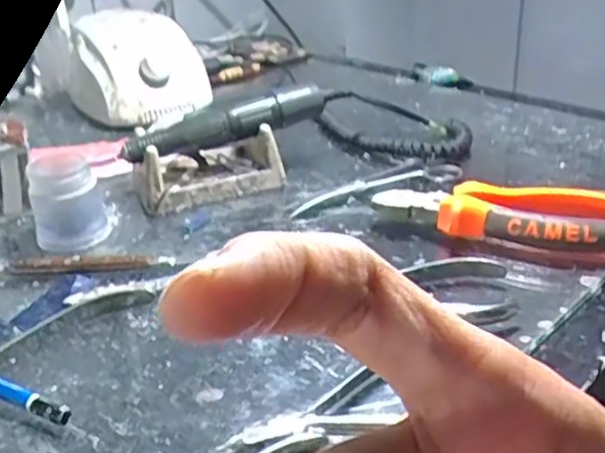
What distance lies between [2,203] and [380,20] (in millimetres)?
765

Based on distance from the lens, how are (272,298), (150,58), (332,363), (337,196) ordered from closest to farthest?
(272,298), (332,363), (337,196), (150,58)

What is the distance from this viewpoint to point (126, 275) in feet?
1.328

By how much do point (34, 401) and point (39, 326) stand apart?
7.0 centimetres

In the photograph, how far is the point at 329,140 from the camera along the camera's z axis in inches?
22.73

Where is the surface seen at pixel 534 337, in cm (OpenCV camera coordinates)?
(11.2, 5.4, 33.5)

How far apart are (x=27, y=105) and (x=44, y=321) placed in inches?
16.97

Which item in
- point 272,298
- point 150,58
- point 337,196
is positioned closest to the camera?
point 272,298

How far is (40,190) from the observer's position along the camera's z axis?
42.7 cm

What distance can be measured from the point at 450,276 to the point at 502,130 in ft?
0.800

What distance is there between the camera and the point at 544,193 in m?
0.421

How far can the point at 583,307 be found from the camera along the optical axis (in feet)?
1.187

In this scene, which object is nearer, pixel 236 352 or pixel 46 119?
pixel 236 352

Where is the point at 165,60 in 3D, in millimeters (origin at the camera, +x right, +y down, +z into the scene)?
(-120, -145, 617)

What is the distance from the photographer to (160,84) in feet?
2.016

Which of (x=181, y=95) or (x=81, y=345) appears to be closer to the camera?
(x=81, y=345)

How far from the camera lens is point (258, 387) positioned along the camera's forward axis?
316 mm

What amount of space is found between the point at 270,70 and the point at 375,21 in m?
0.418

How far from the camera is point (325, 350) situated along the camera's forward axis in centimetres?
33.6

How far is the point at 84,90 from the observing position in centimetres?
64.0

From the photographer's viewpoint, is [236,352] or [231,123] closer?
[236,352]

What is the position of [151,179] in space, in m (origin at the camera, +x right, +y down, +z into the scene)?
(-0.100, -0.031, 0.469)

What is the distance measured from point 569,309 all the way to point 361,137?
24.3 cm
